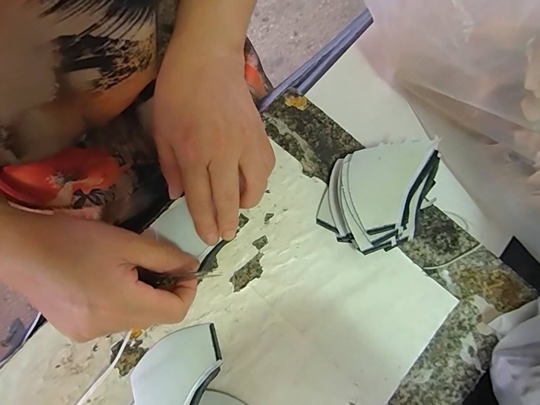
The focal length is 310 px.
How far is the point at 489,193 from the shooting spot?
30.1 cm

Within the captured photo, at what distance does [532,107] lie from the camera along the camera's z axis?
0.233 m

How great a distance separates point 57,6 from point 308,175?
218 millimetres

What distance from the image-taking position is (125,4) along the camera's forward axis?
0.647 feet

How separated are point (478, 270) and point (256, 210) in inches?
8.10

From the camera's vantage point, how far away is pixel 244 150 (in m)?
0.238

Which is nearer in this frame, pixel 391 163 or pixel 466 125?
pixel 391 163

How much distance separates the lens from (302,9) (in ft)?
4.077

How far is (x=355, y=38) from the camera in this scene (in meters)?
0.357

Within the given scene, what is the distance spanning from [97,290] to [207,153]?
116mm

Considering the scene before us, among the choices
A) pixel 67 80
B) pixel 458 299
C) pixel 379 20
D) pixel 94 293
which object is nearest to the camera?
pixel 94 293

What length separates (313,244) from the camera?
279 millimetres

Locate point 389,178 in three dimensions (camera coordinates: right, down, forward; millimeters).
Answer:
(103, -20, 266)

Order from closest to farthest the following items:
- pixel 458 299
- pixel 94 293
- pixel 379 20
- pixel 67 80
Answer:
1. pixel 94 293
2. pixel 67 80
3. pixel 458 299
4. pixel 379 20

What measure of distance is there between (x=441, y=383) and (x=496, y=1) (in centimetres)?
29.0

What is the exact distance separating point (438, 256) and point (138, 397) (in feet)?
0.910

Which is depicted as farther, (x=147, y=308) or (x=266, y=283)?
(x=266, y=283)

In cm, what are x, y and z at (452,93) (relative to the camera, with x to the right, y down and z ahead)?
(16.5, -9.8, 28.0)

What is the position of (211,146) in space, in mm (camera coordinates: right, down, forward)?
(-43, -41, 228)

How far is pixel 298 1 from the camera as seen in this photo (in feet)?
4.079

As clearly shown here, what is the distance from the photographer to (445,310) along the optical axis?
0.267m

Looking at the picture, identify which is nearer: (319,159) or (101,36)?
(101,36)

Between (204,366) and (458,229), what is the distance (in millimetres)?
252
